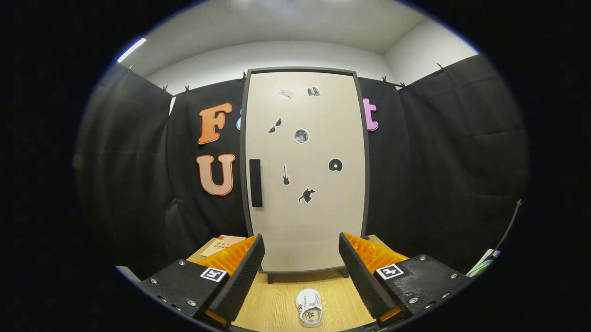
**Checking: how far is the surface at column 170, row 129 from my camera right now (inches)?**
Approximately 39.5 inches.

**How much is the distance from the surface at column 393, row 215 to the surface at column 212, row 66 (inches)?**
I get 90.4 inches.

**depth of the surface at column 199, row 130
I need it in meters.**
1.052 meters.

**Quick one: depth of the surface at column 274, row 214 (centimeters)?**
I'd say 44.9 centimeters.

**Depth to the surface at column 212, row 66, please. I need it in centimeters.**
The camera is 109.2 centimeters from the surface at column 212, row 66.

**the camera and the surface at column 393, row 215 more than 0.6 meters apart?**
Yep

